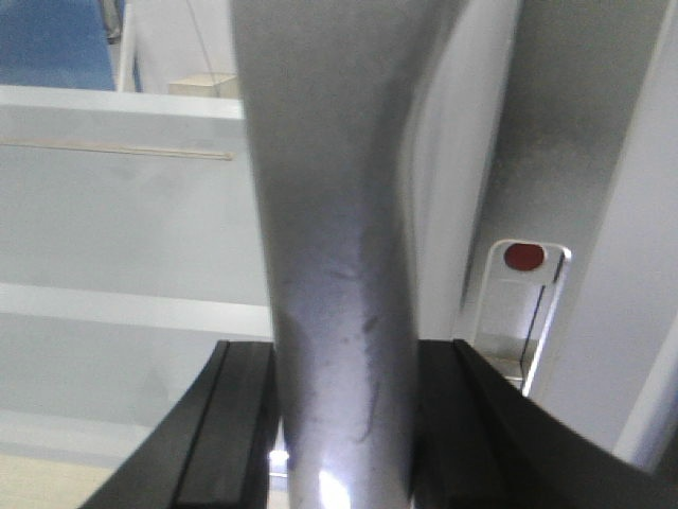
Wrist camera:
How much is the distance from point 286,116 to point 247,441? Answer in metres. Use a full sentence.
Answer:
A straight line from point 286,116 to point 247,441 would be 0.047 m long.
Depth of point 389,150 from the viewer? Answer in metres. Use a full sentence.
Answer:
Looking through the camera, point 389,150 is about 0.061 m away.
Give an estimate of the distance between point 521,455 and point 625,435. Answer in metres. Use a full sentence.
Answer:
The distance of point 521,455 from point 625,435 is about 0.165 m.
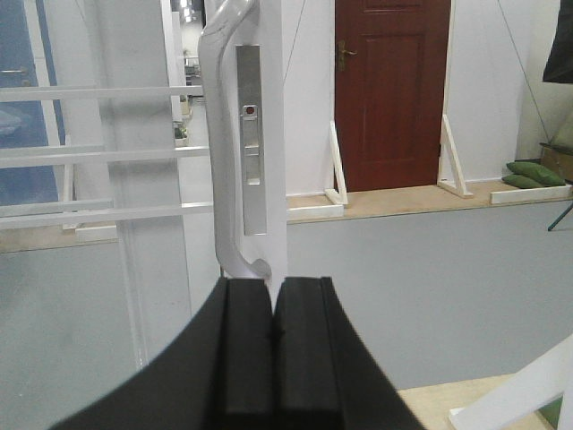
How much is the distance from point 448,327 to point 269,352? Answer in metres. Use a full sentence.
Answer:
A straight line from point 448,327 to point 269,352 would be 1.830 m long.
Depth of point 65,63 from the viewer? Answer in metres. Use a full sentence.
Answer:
Looking through the camera, point 65,63 is about 0.466 m away.
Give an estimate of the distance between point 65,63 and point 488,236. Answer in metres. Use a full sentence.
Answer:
The distance of point 65,63 from point 488,236 is about 2.560 m.
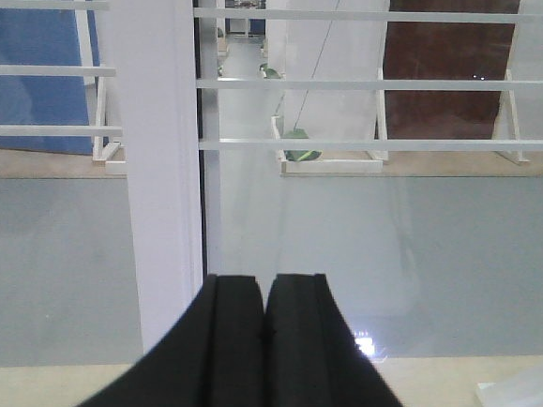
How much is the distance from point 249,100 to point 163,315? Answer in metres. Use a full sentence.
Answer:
A straight line from point 249,100 to point 163,315 would be 0.271 m long.
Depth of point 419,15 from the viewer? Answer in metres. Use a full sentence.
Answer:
Looking through the camera, point 419,15 is about 0.462 m away.
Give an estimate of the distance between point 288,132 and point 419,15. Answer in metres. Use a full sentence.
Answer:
The distance of point 288,132 from point 419,15 is about 0.179 m.
